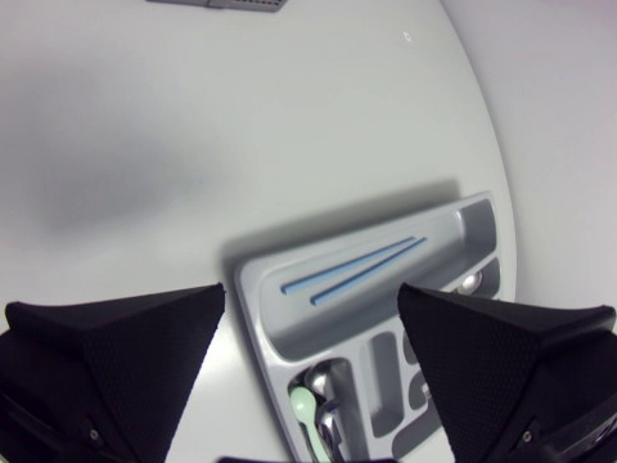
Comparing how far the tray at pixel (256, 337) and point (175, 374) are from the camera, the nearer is point (175, 374).
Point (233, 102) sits 22.4 cm from the camera.
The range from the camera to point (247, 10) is 23.2 cm.
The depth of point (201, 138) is 20.9 cm.
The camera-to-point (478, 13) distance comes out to 45.0 cm.
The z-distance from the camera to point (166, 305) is 6.9 cm.
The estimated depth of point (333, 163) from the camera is 27.6 cm.
